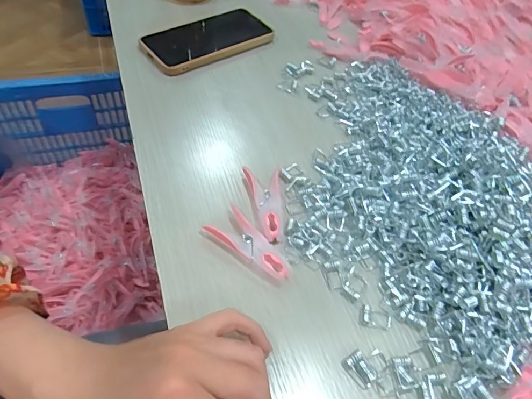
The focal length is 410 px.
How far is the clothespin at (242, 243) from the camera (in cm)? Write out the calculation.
Opposite edges: (203, 225), (283, 279)
Physical span ≈ 7.7 cm
Span in the image = sqrt((283 - 203)^2 + (279 - 225)^2) = 97 px
Depth = focal length * physical span / span in the image = 410 * 7.7 / 97 = 32.5 cm
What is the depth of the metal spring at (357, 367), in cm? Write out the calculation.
Opposite edges: (348, 355), (372, 386)
Physical span ≈ 2.7 cm
Span in the image = sqrt((372 - 348)^2 + (386 - 355)^2) = 39 px
Depth = focal length * physical span / span in the image = 410 * 2.7 / 39 = 28.4 cm
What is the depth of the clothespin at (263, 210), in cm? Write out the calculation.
Opposite edges: (249, 169), (270, 242)
Physical span ≈ 6.7 cm
Span in the image = sqrt((270 - 249)^2 + (242 - 169)^2) = 76 px
Depth = focal length * physical span / span in the image = 410 * 6.7 / 76 = 36.1 cm
